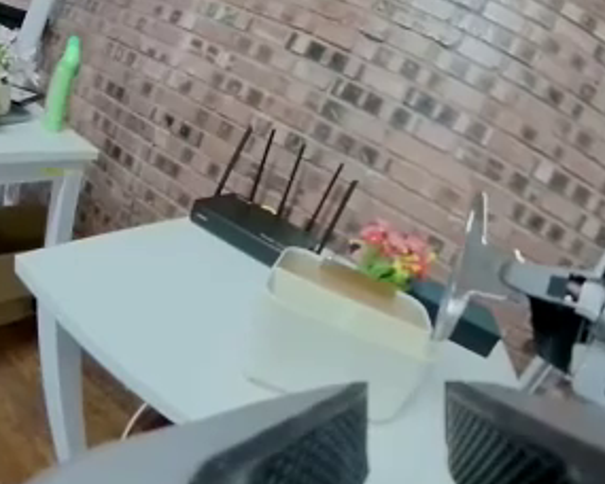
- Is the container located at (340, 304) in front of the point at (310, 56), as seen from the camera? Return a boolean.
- True
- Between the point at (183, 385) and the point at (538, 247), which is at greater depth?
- The point at (538, 247).
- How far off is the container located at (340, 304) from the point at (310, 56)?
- 0.680 m.
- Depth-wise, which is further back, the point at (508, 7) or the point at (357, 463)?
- The point at (508, 7).
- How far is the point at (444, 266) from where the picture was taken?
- 0.750 m.
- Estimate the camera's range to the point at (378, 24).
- 0.688 m.
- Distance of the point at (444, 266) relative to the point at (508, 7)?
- 0.688 m.
